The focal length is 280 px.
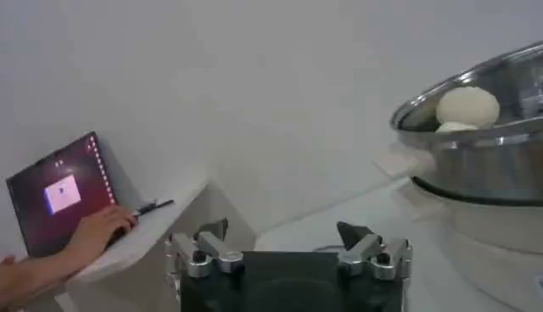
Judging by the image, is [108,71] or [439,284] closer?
[439,284]

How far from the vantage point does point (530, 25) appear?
0.558 metres

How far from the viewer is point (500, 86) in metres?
0.407

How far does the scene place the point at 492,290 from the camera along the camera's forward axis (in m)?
0.305

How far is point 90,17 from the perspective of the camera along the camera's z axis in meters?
0.725

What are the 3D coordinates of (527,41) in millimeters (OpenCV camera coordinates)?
(517, -240, 566)

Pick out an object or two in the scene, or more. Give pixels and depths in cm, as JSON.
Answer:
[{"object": "bun", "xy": [467, 107], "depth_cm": 38.5}, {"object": "steamer", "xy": [484, 144], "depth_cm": 22.8}]

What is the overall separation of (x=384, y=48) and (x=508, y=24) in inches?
9.32

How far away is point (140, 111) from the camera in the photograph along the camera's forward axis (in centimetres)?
76.5

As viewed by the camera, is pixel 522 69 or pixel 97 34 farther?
pixel 97 34

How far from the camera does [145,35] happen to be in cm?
70.8

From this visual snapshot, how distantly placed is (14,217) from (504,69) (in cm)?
137.7

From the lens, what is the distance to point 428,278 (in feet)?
1.244

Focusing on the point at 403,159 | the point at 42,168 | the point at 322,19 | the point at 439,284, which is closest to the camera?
the point at 403,159

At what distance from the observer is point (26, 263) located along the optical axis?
449mm

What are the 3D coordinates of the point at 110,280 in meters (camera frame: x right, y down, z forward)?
(-0.524, 0.391, 0.900)

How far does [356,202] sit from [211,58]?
1.644 ft

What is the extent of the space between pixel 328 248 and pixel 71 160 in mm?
774
